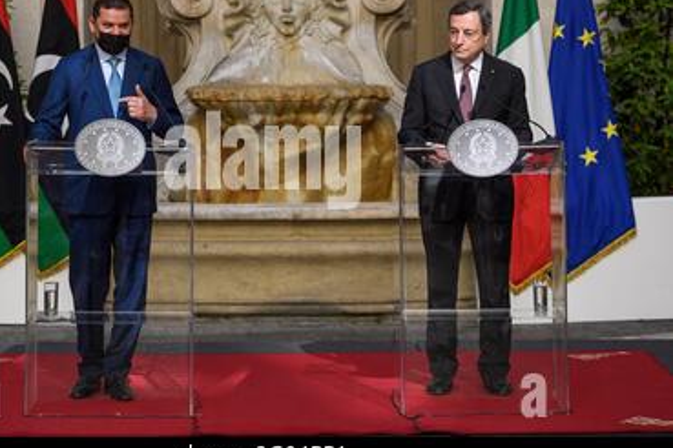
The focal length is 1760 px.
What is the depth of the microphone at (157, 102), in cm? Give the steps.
Opposite edges: (134, 52), (163, 138)
Actual size across the view: about 37.6 cm
Size in pixels = sqrt((163 - 134)^2 + (138 - 52)^2) = 91 px
Depth = focal length * actual size / size in pixels = 1760 * 37.6 / 91 = 727.2 cm
